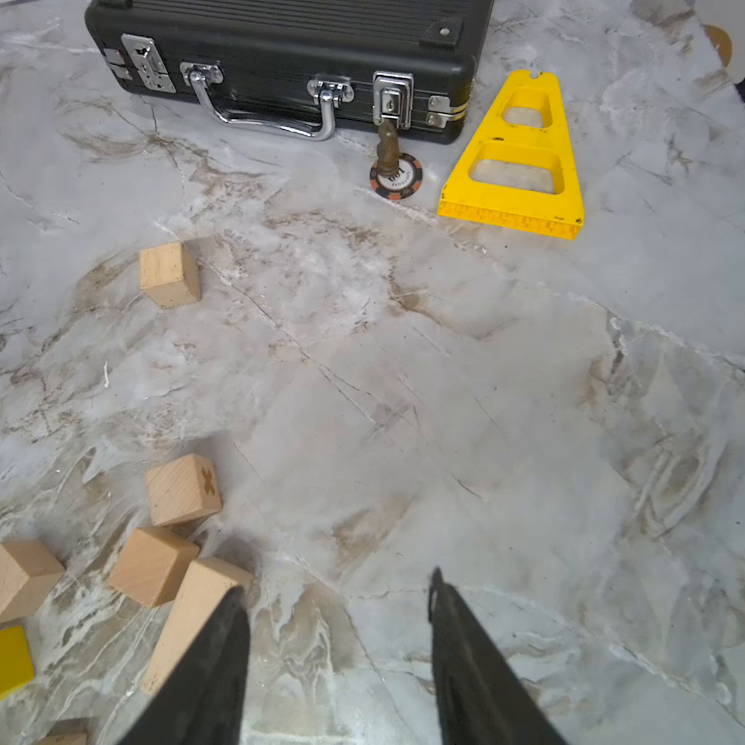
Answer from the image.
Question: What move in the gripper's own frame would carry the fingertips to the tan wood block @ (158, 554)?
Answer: 9.9 cm left, 9.4 cm down and 9.5 cm forward.

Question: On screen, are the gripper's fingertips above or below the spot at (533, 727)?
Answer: Above.

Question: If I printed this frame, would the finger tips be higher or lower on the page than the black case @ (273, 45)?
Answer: Lower.

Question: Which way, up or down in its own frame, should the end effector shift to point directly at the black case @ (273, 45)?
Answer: Up.

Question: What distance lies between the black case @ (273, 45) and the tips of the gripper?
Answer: 33.0 cm.

